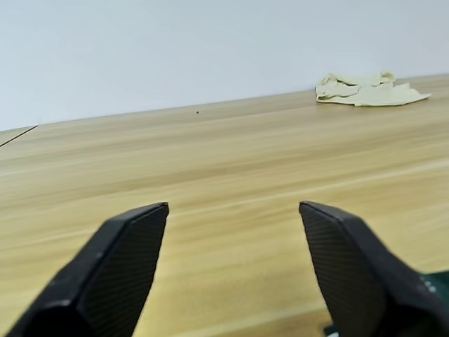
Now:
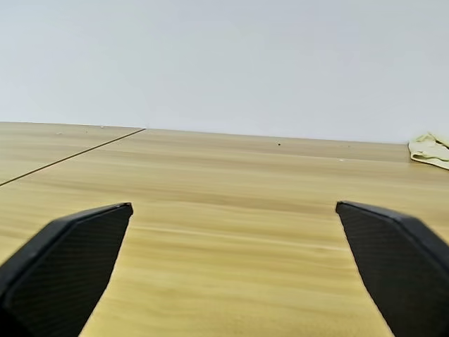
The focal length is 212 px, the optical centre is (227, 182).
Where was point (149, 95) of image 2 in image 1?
[29, 84]
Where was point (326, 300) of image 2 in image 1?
[239, 254]
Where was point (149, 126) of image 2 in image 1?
[42, 121]
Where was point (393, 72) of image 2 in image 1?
[288, 18]
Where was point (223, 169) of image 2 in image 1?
[136, 150]
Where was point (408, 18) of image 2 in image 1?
out of view
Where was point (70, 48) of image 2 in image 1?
out of view
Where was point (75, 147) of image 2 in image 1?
out of view
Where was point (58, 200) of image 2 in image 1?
out of view
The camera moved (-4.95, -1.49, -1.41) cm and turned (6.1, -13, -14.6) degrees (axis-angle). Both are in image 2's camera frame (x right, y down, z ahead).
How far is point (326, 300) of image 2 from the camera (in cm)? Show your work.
Match in image 1: (239, 254)
Lens distortion: small
Without the rotation = (239, 254) rotated by (-6.1, 13, 14.6) degrees = (266, 290)
Disparity in x = 266 - 326 = -60 px
Pixels from centre = 266 - 227 = 39 px
Depth = (focal length * move right - pixels from centre * move ahead) / disparity = (212 * (-4.95) - 39 * (-1.41)) / (-60) = (-1049.4 - (-54.99)) / (-60) = -994.41 / (-60) = 16.6 cm
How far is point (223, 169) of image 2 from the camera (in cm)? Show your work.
Match in image 1: (136, 150)
Lens distortion: small
Without the rotation = (136, 150) rotated by (-6.1, 13, 14.6) degrees = (196, 160)
Disparity in x = 196 - 223 = -27 px
Pixels from centre = 196 - 227 = -31 px
Depth = (focal length * move right - pixels from centre * move ahead) / disparity = (212 * (-4.95) - (-31) * (-1.41)) / (-27) = (-1049.4 - 43.71) / (-27) = -1093.11 / (-27) = 40.5 cm
